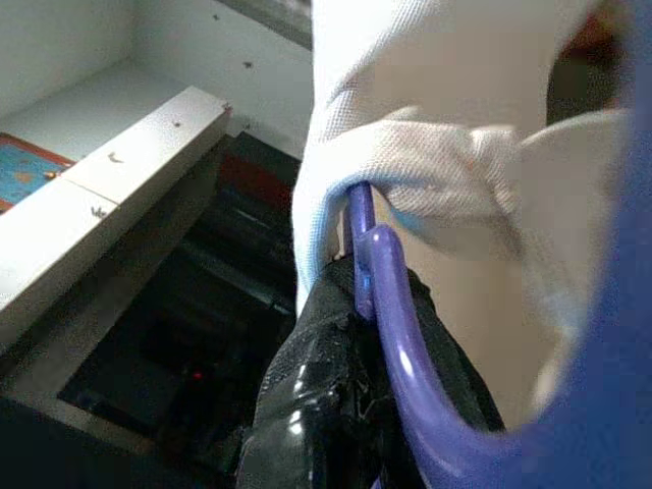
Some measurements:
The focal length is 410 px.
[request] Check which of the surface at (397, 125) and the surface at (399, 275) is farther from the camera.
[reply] The surface at (397, 125).
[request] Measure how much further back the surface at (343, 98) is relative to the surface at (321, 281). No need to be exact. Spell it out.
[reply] Twenty-four millimetres.
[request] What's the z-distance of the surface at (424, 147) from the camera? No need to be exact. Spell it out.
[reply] Eighty-seven millimetres.
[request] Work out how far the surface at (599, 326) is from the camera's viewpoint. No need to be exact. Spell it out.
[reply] Eighty-one millimetres.
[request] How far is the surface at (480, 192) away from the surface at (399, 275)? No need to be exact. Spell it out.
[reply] Thirty-seven millimetres.
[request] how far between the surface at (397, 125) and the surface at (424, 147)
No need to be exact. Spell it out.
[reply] Eight millimetres.
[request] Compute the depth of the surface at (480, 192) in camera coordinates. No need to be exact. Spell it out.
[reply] Ninety-one millimetres.
